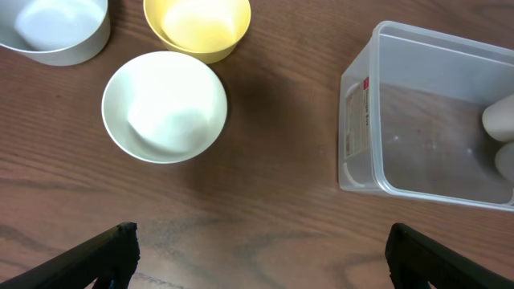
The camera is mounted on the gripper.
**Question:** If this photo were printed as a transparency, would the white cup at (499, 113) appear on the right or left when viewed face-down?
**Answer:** left

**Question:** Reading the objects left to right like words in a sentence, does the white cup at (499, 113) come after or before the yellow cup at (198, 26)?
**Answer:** after

